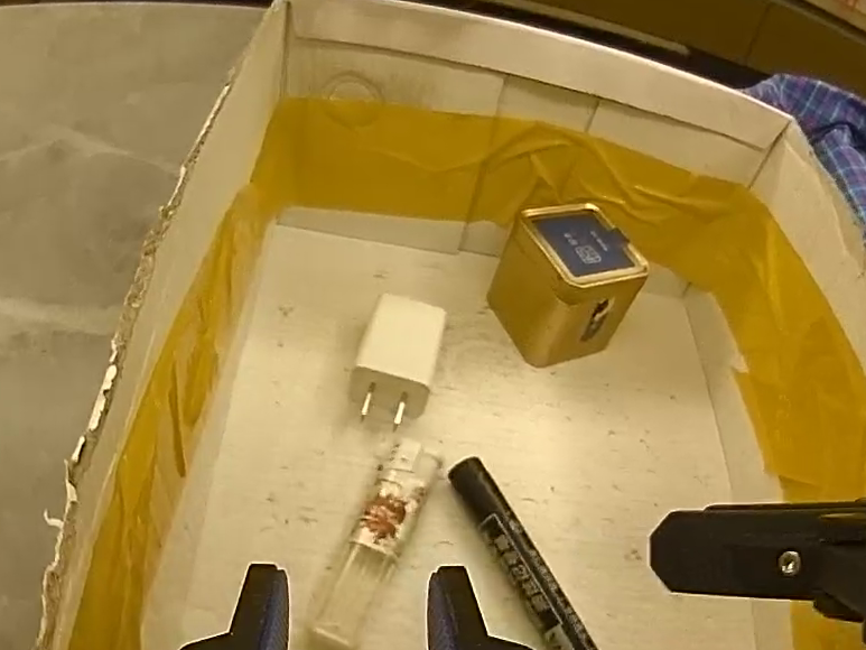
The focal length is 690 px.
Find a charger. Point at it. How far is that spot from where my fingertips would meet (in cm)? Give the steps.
Where the fingertips would meet: pixel (348, 588), depth: about 13.1 cm
Charger: pixel (400, 350), depth: about 26.0 cm
Ahead = object depth - fingertip depth = 26.0 - 13.1 = 12.9 cm
Right of the fingertips: about 2.0 cm
Down from the fingertips: about -5.6 cm
Distance = sqrt(ahead^2 + right^2 + down^2) = sqrt(12.9^2 + 2.0^2 + (-5.6)^2) = 14.2 cm
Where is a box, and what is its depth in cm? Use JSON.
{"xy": [568, 279], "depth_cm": 25.3}
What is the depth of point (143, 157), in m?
0.348
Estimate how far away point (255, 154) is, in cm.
23.7
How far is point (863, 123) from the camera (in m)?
0.464
